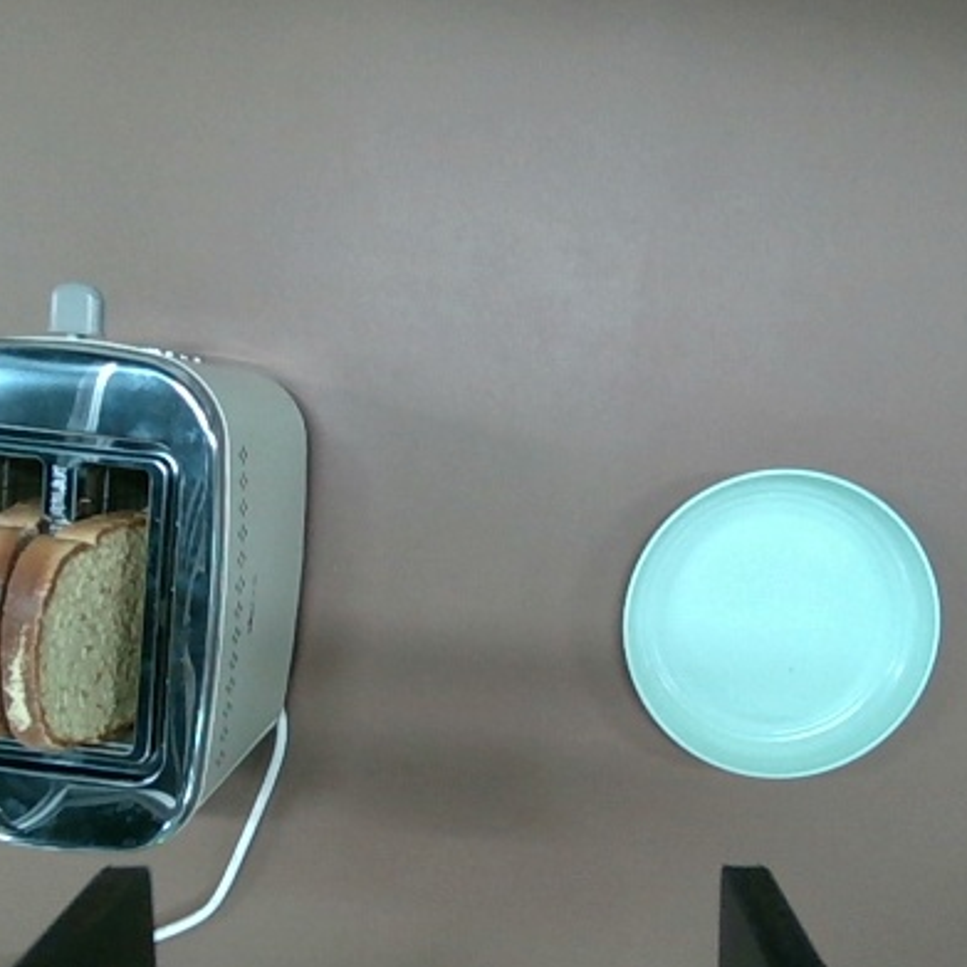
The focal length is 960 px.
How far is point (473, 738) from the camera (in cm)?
64.3
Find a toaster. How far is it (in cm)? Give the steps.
Position in the image: (72, 424)
Edge pixels: (91, 846), (115, 343)
Size in pixels = sqrt((115 - 91)^2 + (846 - 343)^2) = 504 px
Real size ≈ 24.7 cm
Distance = focal length * real size / size in pixels = 960 * 24.7 / 504 = 47.0 cm
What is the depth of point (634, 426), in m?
0.618
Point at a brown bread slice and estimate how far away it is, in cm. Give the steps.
Position in the image: (77, 584)
Edge pixels: (66, 746), (76, 524)
Size in pixels = sqrt((76 - 66)^2 + (746 - 524)^2) = 222 px
Real size ≈ 10.3 cm
Distance = focal length * real size / size in pixels = 960 * 10.3 / 222 = 44.5 cm
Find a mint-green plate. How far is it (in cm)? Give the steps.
Position in the image: (780, 607)
Edge pixels: (624, 623), (938, 623)
Size in pixels = 938 - 624 = 314 px
Real size ≈ 19.9 cm
Distance = focal length * real size / size in pixels = 960 * 19.9 / 314 = 60.8 cm
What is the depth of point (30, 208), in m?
0.620
